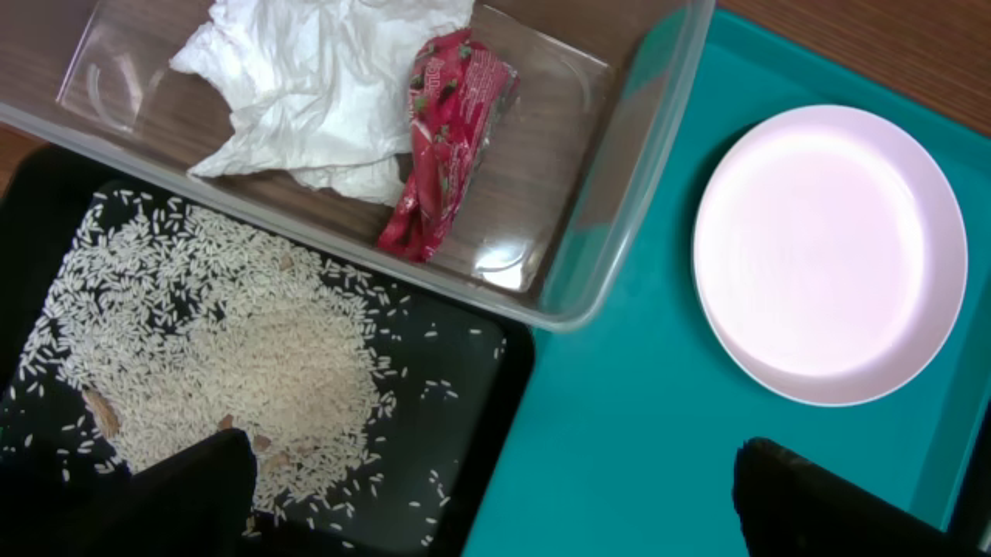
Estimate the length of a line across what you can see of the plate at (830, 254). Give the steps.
Real size ≈ 18.8 cm
Edge pixels: (830, 105), (830, 404)
Size in the image = 404 - 105 = 299 px
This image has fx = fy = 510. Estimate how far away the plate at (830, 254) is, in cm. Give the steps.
Distance = focal length × real size / size in the image = 510 × 18.8 / 299 = 32.1 cm
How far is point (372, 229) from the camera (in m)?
0.295
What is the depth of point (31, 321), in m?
0.274
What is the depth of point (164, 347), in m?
0.280
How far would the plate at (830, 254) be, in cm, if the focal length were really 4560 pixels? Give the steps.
Distance = focal length × real size / size in the image = 4560 × 18.8 / 299 = 286.7 cm
